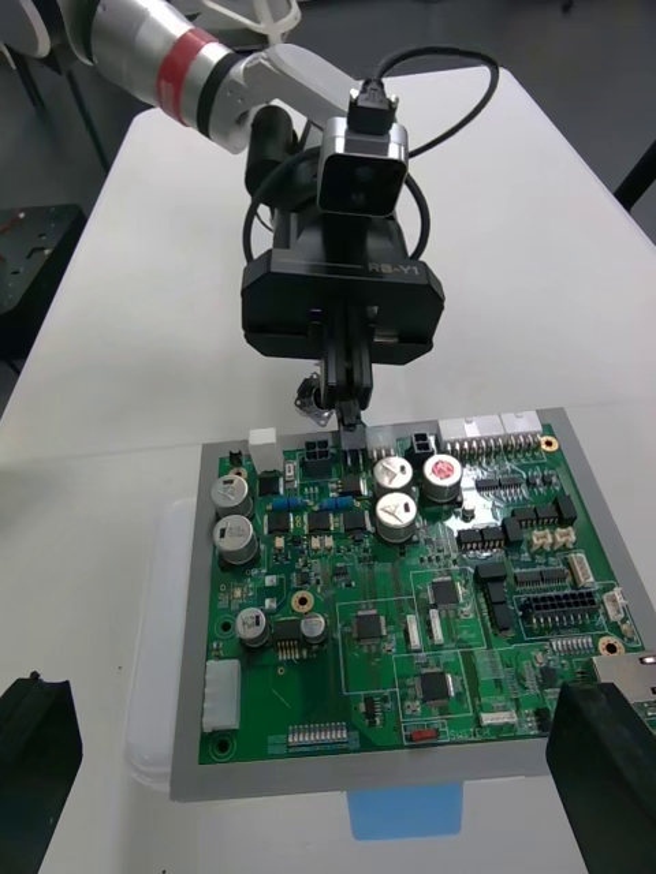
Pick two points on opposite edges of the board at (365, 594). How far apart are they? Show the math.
Actual span ≈ 17.1 cm
Edge pixels: (210, 607), (614, 575)
Span in pixels = √((614 − 210)² + (607 − 575)²) = 405 px
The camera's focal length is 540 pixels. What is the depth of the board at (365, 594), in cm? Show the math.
Depth = focal length × actual span ÷ span in pixels = 540 × 17.1 ÷ 405 = 22.8 cm
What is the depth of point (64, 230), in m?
1.900
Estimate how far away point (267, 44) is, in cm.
233.1
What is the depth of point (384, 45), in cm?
344.1
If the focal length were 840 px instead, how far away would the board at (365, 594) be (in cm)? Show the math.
Depth = focal length × actual span ÷ span in pixels = 840 × 17.1 ÷ 405 = 35.5 cm
